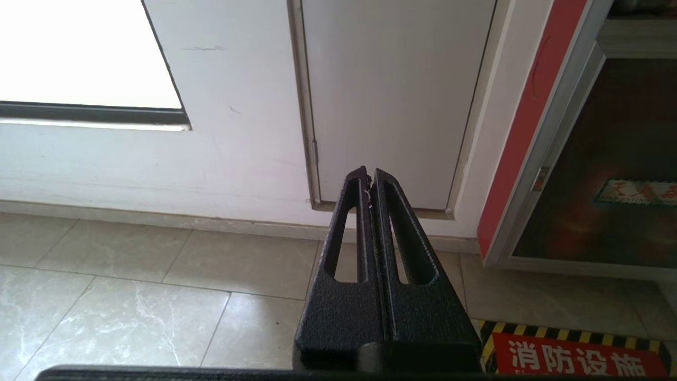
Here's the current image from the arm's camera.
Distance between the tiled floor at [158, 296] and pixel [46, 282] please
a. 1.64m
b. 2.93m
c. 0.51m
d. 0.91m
c
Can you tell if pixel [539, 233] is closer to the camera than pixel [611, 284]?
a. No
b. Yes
b
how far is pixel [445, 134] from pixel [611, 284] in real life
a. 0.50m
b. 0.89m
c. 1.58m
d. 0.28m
b
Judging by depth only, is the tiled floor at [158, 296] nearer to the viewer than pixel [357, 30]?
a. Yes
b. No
b
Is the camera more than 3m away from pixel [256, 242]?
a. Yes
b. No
b
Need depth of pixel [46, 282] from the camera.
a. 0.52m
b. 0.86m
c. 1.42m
c
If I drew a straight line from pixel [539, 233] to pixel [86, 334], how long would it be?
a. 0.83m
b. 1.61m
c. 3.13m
b
